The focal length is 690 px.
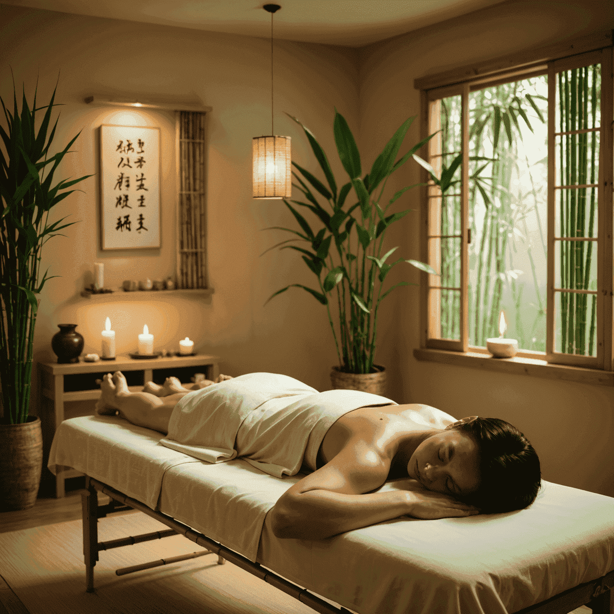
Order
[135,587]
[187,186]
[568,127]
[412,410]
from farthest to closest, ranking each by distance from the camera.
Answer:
[187,186] > [568,127] > [135,587] > [412,410]

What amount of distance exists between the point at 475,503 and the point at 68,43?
3432mm

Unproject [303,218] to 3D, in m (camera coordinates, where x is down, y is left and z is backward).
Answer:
(-0.53, 0.02, -4.09)

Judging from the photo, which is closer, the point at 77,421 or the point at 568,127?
the point at 77,421

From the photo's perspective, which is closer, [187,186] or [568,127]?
[568,127]

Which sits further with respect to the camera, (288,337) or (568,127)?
(288,337)

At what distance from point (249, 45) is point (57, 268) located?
6.14 ft

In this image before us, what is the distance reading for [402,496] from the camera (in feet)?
5.44

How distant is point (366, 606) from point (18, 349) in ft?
8.24

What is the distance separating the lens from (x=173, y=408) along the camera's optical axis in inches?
102

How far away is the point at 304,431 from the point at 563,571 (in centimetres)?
82

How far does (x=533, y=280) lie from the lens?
485 cm

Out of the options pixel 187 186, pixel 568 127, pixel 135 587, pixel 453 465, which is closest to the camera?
pixel 453 465

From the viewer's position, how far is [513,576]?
4.61 feet

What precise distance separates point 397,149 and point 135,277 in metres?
1.72

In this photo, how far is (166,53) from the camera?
416 centimetres

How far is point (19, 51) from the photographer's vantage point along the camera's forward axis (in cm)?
376

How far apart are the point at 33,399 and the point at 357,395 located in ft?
7.76

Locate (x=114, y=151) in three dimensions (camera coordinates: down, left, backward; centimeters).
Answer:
(-91, 113, -401)

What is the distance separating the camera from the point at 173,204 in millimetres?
4219

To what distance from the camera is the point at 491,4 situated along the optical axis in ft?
12.6

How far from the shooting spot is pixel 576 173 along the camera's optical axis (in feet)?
11.5

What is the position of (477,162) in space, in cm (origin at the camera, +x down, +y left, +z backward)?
(-101, -119, -480)
